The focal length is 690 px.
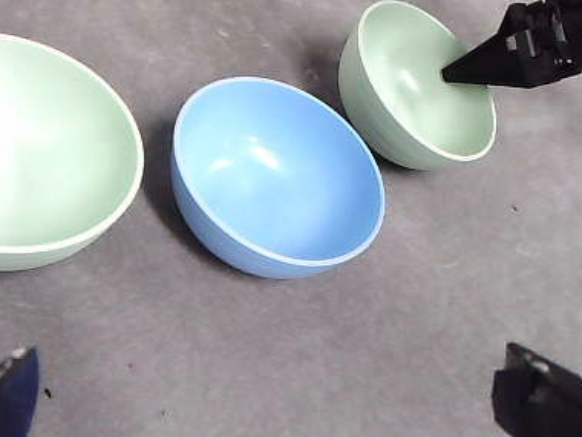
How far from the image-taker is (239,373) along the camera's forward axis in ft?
1.262

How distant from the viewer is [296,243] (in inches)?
16.96

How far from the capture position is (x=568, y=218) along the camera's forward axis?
598 millimetres

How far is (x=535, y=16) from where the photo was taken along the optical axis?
49.4 centimetres

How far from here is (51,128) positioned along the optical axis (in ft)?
1.294

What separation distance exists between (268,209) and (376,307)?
0.095 m

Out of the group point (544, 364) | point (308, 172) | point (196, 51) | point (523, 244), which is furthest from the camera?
point (523, 244)

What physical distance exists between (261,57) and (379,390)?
271 millimetres

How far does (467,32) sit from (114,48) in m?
0.375

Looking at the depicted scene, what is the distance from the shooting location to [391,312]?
45.7cm

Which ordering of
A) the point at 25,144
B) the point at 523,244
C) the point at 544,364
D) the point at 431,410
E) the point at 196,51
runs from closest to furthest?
the point at 544,364, the point at 25,144, the point at 431,410, the point at 196,51, the point at 523,244

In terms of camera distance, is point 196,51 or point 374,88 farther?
point 196,51

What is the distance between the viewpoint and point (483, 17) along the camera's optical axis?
729 millimetres

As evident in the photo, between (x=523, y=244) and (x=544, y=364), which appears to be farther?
(x=523, y=244)

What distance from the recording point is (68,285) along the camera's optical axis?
1.217 ft

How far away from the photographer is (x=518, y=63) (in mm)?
506

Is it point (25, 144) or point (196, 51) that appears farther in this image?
point (196, 51)

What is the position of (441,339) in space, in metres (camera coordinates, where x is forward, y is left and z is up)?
(0.463, -0.100, -0.080)

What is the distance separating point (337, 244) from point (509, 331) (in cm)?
16.2

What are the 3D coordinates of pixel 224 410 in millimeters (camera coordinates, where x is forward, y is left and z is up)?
(369, 36, -102)

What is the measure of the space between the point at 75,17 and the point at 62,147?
0.438ft

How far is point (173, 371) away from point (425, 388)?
0.161 metres

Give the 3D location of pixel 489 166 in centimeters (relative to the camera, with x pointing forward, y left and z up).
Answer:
(59.1, -16.6, 4.4)
